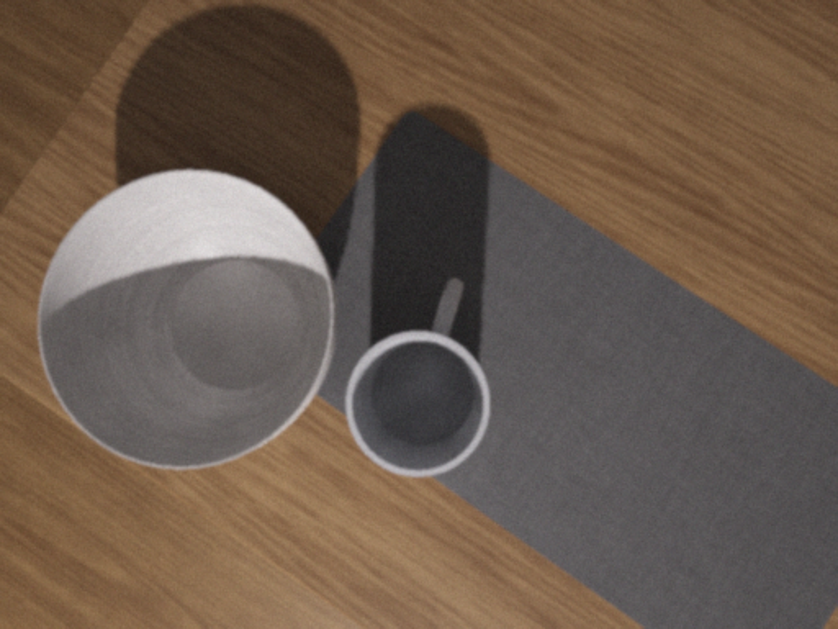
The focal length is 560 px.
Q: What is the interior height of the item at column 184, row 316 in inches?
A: 3.0 inches
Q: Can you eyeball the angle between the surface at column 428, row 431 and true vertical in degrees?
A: 90°
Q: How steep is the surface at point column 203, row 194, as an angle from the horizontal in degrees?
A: 75°
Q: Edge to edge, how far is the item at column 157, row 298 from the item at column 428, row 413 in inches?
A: 0.7 inches
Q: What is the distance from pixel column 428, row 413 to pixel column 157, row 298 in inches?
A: 7.9 inches
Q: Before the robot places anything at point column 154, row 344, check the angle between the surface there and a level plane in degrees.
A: 42°
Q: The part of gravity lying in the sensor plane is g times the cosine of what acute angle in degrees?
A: 85°
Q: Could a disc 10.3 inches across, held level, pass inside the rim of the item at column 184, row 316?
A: No
